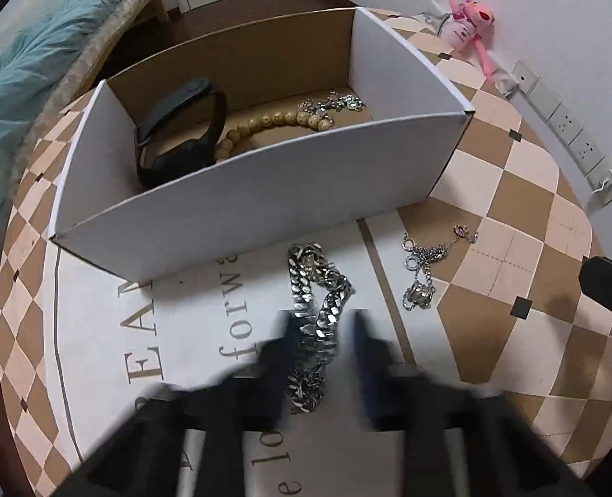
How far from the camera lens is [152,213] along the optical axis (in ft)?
0.297

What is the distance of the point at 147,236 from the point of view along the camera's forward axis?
103mm

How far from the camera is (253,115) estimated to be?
185mm

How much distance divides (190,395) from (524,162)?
0.250m

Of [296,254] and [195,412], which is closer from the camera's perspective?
[195,412]

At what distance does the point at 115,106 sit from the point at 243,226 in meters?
0.132

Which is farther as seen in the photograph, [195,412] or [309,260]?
[309,260]

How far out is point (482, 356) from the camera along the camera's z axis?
116mm

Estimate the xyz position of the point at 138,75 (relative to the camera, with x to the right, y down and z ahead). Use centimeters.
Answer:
(-11.3, -11.2, 13.1)

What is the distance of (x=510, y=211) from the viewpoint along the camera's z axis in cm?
14.6

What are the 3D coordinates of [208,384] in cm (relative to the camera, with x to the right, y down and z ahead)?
(-5.0, 6.9, 12.2)

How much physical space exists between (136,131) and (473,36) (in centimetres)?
86.7

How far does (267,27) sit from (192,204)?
13.0 cm

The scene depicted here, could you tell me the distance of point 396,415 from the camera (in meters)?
0.065

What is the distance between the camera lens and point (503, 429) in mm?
47

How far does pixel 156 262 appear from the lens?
12.7cm

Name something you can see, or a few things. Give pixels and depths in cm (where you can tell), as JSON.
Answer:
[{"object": "heavy silver chain", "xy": [315, 323]}, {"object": "thin silver necklace", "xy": [423, 264]}, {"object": "white box", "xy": [275, 205], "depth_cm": 11.3}, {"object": "wooden bead bracelet", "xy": [270, 126]}, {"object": "black band", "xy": [179, 137]}]
